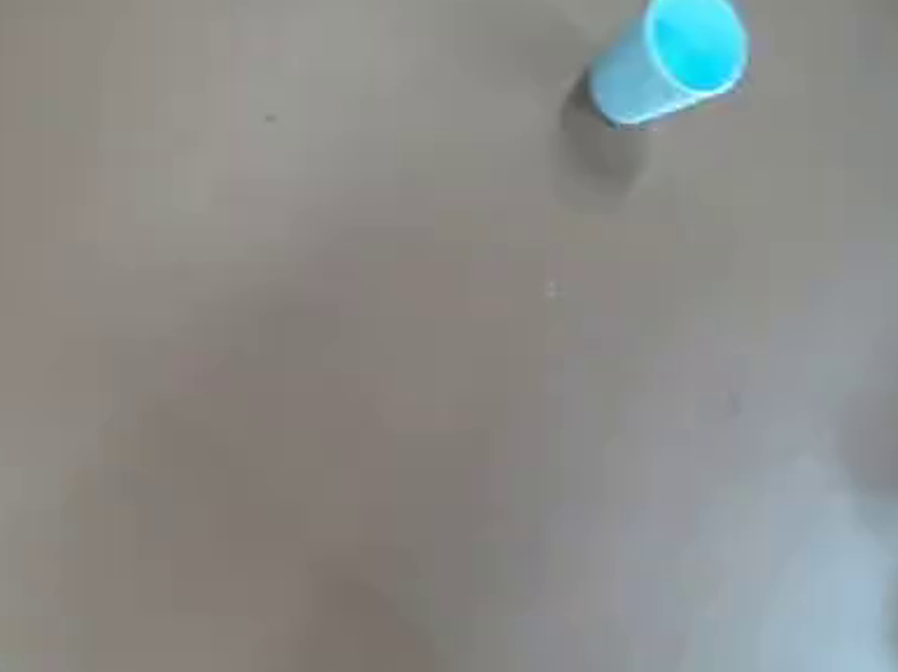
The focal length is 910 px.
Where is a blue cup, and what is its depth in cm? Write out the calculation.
Position in the image: (682, 54)
Endpoints: (590, 81), (739, 21)
Apparent size = sqrt((739 - 590)**2 + (81 - 21)**2) = 161 px
True size ~ 10.4 cm
Distance from the camera = focal length * true size / apparent size = 910 * 10.4 / 161 = 58.8 cm
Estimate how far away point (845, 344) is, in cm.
72.4
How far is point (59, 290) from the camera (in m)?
0.53
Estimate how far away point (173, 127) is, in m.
0.56
